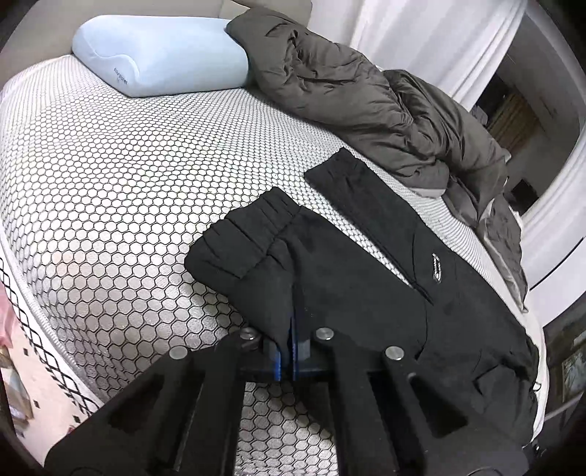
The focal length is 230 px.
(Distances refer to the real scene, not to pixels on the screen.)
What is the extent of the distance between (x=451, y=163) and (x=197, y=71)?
2.601 feet

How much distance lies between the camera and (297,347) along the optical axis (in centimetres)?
7.7

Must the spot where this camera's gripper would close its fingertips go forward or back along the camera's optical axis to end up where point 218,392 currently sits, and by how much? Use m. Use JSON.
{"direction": "back", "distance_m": 0.079}

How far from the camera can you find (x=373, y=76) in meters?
0.56

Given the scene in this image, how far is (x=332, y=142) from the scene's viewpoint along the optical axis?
1.540ft

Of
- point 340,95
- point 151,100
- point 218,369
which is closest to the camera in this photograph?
point 218,369

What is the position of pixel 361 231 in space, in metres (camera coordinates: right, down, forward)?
(0.096, -0.007, 0.277)

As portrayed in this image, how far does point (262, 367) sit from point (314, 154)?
0.36 metres

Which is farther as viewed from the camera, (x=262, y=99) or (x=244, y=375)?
(x=262, y=99)

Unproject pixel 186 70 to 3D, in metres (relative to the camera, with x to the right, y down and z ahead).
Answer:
(-0.180, -0.307, 0.302)

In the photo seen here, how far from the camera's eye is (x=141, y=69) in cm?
22.6

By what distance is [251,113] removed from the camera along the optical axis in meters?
0.38

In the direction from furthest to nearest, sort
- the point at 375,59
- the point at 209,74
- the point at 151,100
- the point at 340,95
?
the point at 375,59, the point at 340,95, the point at 209,74, the point at 151,100

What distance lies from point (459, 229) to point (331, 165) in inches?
19.29

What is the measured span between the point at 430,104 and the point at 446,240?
49.5 cm

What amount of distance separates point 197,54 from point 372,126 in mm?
418

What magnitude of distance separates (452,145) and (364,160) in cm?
39.4

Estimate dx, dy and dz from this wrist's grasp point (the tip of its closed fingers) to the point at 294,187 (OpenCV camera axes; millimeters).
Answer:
(11, -97, 143)

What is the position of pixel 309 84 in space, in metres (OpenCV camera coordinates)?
(0.060, -0.383, 0.470)

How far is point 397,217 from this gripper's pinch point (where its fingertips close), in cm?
28.0

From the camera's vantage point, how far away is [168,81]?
0.922 ft

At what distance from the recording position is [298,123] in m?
0.47

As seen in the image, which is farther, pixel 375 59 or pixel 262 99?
pixel 375 59

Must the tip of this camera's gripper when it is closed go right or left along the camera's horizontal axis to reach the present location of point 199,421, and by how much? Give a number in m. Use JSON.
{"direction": "left", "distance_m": 0.021}

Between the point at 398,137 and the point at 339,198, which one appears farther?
the point at 398,137

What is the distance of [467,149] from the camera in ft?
1.87

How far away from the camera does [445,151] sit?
0.55m
